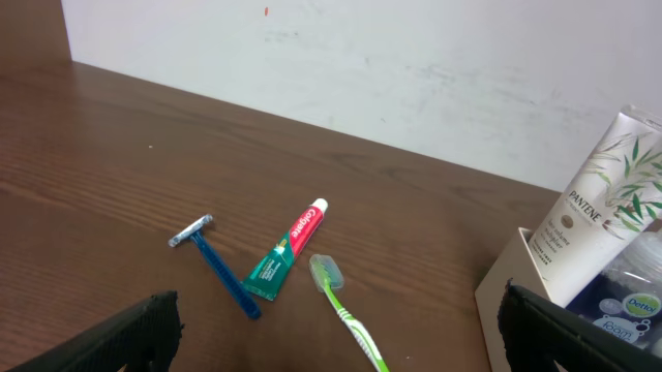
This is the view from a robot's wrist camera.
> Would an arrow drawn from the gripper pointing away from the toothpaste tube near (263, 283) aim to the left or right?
right
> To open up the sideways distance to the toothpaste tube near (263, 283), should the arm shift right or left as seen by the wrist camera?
right
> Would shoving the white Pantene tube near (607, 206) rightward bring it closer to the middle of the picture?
no
